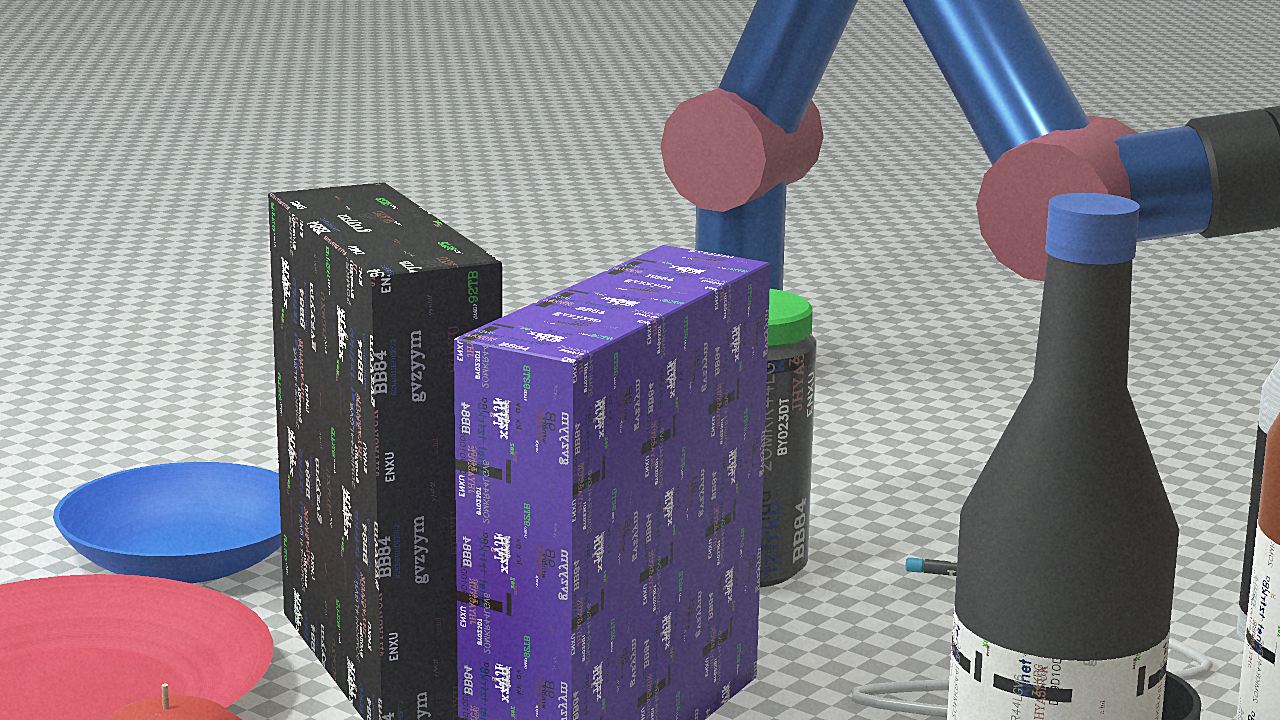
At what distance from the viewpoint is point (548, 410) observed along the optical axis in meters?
0.901

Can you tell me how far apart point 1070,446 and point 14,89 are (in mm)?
1850

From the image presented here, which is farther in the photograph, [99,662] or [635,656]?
[99,662]

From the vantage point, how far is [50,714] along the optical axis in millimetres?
1040

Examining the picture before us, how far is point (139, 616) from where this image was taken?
1120 mm

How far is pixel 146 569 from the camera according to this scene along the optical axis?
1.156 m

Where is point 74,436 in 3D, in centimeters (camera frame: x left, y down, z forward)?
(34.9, 4.7, 140.0)

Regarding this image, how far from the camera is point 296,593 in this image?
1.128 m

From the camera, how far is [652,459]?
0.961m

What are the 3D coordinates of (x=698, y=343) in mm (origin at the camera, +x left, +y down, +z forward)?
(-25, -7, 980)

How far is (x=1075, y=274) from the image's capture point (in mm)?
758

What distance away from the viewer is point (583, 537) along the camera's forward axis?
920 millimetres

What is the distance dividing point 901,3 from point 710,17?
29.1cm

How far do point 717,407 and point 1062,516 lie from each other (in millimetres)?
267

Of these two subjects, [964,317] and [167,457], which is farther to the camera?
[964,317]

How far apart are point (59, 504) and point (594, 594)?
1.312 feet
